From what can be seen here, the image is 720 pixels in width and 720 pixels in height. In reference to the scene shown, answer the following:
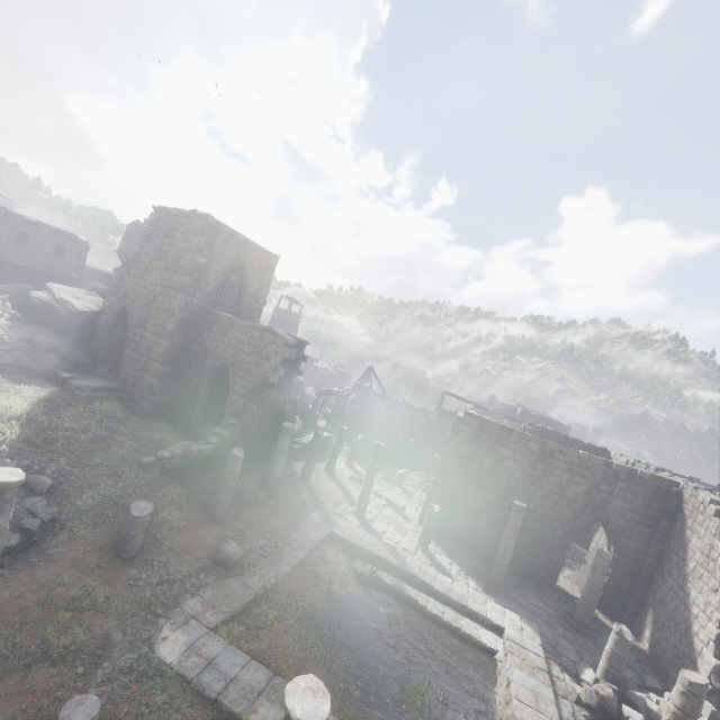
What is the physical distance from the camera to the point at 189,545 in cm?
1159

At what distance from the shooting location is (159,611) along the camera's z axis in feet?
30.3

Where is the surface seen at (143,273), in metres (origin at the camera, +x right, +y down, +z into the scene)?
(-11.68, -4.64, 19.42)

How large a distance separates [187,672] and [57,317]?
63.2 ft

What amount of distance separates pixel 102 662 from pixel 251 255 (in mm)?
18572

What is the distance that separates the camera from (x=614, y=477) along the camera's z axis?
57.0 feet

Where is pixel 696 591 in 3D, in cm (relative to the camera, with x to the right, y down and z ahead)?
(1232, 845, 1316)

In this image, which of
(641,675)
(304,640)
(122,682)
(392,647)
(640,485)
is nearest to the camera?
(122,682)

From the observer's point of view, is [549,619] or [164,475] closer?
[164,475]

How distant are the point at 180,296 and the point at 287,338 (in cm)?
617

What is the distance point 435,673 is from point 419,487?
1534 cm

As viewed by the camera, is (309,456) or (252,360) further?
(309,456)

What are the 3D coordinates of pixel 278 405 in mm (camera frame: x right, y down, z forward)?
(-4521, 2525, 19953)

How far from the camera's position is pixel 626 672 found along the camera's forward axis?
488 inches

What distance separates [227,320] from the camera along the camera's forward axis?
18.2 meters

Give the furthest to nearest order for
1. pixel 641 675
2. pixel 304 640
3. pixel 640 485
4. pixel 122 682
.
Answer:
1. pixel 640 485
2. pixel 641 675
3. pixel 304 640
4. pixel 122 682

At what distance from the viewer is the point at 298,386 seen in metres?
34.1

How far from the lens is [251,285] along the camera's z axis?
2194cm

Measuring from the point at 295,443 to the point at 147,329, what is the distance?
1132cm

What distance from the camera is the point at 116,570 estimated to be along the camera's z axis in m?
9.62

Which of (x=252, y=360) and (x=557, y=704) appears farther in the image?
(x=252, y=360)

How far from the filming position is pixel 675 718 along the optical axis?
329 inches

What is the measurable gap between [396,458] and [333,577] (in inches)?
717
